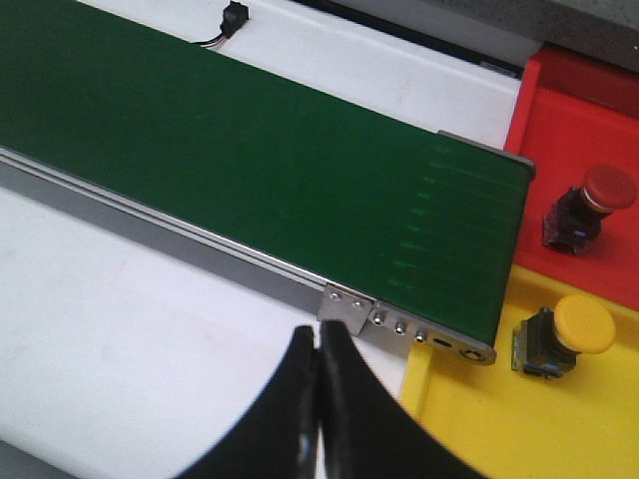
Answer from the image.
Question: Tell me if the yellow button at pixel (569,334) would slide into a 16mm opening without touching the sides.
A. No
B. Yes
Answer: A

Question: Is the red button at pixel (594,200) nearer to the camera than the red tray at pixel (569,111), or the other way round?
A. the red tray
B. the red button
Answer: B

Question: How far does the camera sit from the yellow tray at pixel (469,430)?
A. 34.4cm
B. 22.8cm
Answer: A

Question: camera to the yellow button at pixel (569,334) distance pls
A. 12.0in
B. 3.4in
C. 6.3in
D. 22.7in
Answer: A

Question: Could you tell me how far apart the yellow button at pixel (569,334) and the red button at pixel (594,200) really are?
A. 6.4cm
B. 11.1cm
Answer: B

